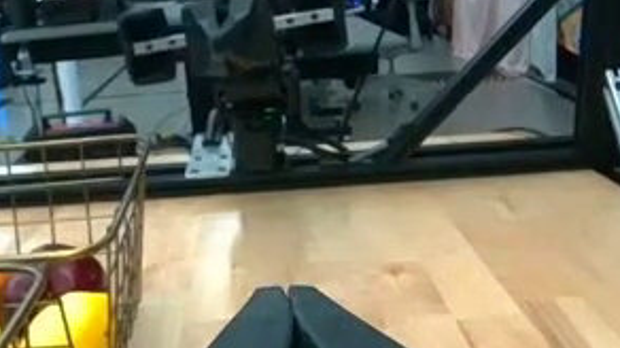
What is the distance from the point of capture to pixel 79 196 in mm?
669

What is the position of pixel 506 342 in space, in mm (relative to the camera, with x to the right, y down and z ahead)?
(114, 100, 416)

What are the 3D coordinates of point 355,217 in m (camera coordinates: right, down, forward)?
(0.037, 0.038, 0.600)

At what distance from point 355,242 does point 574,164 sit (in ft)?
0.92

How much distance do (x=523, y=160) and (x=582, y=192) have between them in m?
0.07

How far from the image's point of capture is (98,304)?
1.210 ft

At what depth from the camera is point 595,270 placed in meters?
0.50

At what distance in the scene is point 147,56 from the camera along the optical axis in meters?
0.58

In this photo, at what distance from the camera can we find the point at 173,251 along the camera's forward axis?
0.55 metres

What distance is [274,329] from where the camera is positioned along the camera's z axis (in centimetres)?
8.8

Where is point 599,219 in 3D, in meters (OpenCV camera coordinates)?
(0.231, 0.038, 0.586)

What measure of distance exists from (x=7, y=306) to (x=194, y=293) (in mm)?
143

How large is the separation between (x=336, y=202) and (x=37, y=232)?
0.886 feet

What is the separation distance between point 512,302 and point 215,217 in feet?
0.86

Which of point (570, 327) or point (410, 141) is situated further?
point (410, 141)

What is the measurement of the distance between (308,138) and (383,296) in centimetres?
28.3

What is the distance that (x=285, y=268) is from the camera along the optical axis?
0.51 meters

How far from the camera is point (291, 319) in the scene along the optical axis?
0.304ft

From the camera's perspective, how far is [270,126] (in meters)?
0.68
